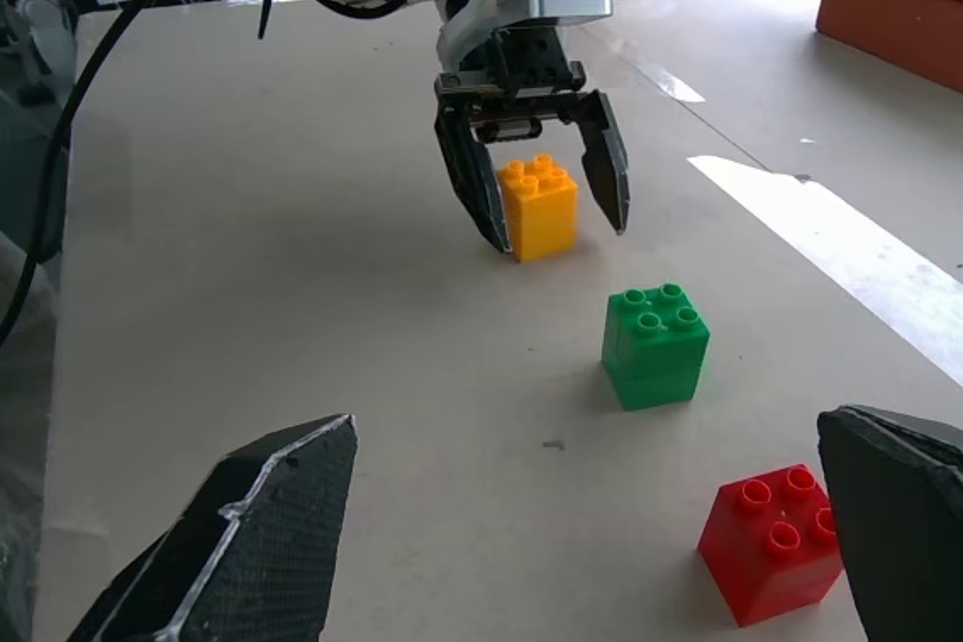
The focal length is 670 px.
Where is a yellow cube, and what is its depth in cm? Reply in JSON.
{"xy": [536, 190], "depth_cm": 31.2}
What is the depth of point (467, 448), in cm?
25.5
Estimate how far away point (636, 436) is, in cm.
25.9
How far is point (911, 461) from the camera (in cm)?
7.5
